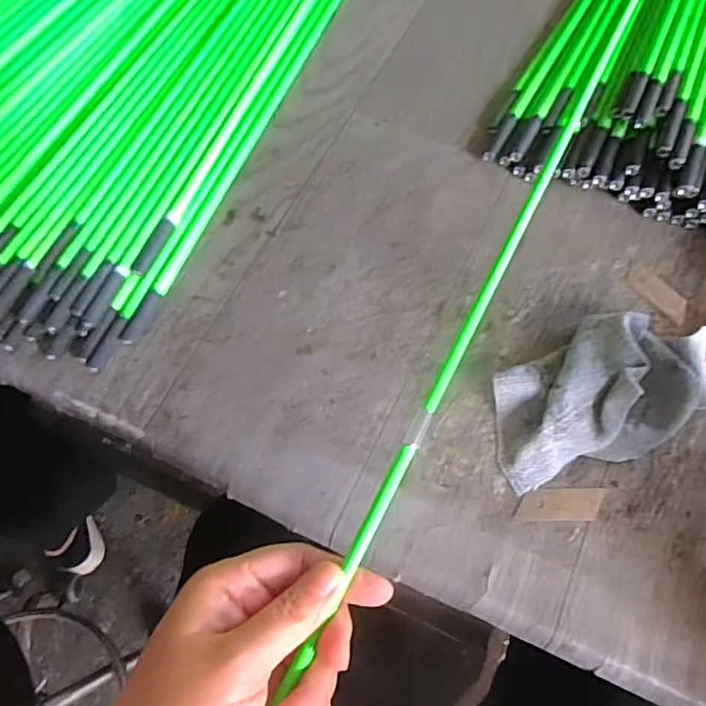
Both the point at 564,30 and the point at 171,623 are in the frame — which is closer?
the point at 171,623

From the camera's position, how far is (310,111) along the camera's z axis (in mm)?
444

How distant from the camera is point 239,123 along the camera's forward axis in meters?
0.428

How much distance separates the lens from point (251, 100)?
437 mm

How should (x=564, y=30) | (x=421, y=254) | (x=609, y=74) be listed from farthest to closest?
(x=564, y=30), (x=609, y=74), (x=421, y=254)

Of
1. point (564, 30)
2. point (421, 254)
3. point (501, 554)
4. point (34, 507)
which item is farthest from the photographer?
point (34, 507)

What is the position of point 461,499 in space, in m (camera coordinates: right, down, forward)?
(0.060, 0.082, 0.301)

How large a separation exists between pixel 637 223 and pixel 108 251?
0.342 metres

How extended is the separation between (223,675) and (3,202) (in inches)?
13.48

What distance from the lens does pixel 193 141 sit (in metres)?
0.414

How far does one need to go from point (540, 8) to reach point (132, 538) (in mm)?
1078

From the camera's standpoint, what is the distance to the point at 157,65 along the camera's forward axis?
450 mm

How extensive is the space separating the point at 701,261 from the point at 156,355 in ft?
1.147

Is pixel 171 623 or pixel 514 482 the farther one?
pixel 514 482

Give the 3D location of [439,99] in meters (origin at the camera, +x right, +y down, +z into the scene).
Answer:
(0.064, -0.181, 0.448)

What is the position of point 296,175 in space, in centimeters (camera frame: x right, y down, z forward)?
(-3.9, -11.8, 41.5)

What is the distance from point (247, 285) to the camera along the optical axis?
37.3cm

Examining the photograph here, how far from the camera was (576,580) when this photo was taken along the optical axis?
278 mm

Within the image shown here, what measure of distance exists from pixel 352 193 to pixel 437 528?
9.24 inches

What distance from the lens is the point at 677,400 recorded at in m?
0.308

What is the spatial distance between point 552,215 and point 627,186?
0.155 ft

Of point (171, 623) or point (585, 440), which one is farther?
point (585, 440)

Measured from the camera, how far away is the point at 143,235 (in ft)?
1.226
